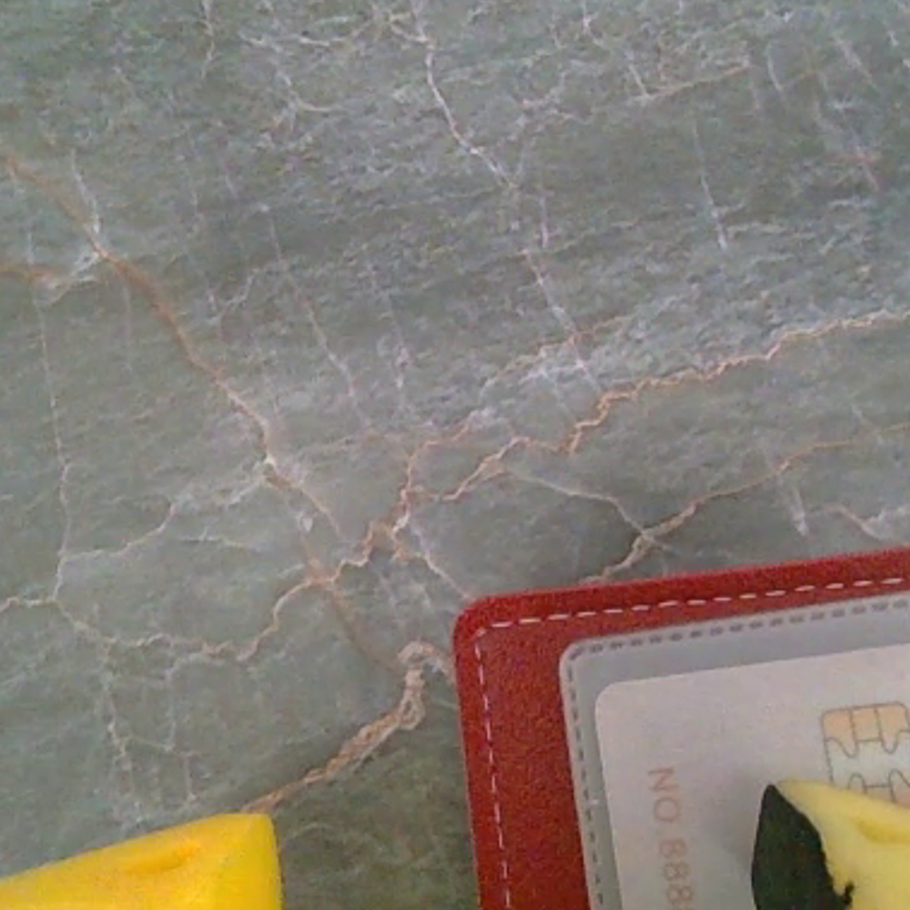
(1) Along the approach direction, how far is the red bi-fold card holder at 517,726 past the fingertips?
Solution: 0.012 metres
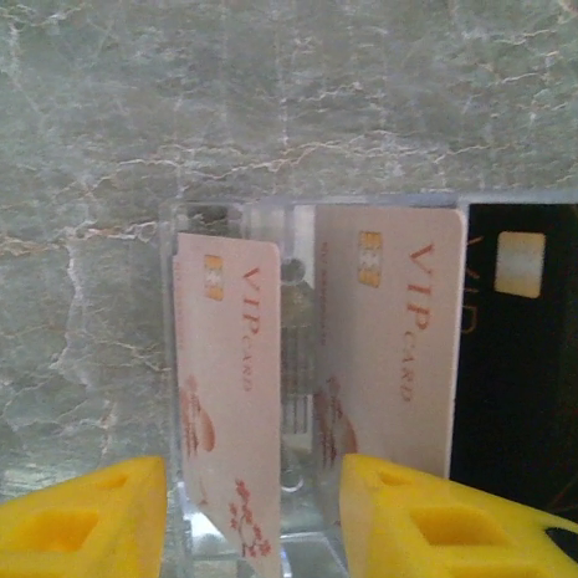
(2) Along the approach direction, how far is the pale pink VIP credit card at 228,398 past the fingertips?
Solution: 0.031 metres
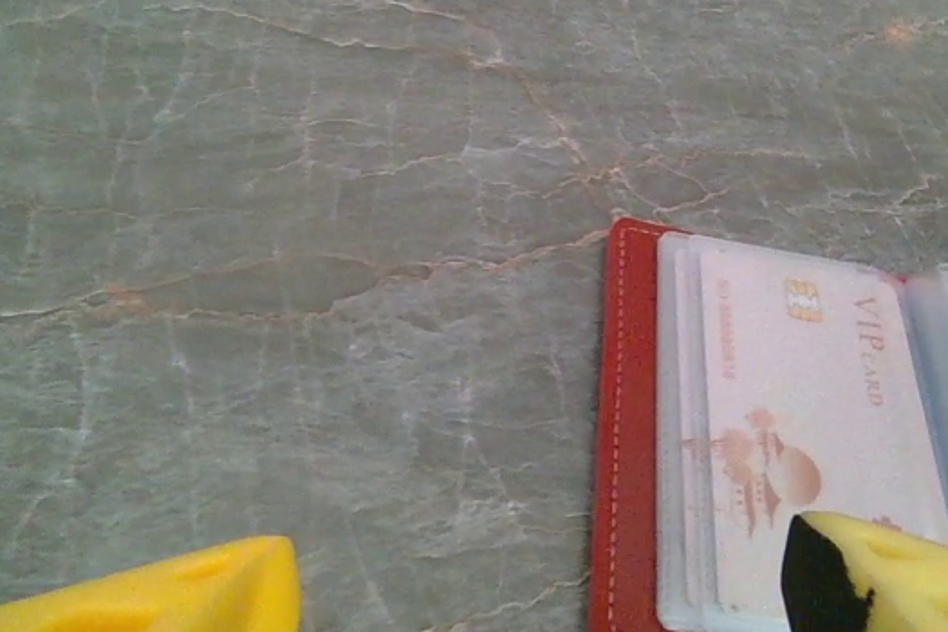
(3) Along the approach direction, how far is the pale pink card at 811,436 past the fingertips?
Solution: 0.059 metres
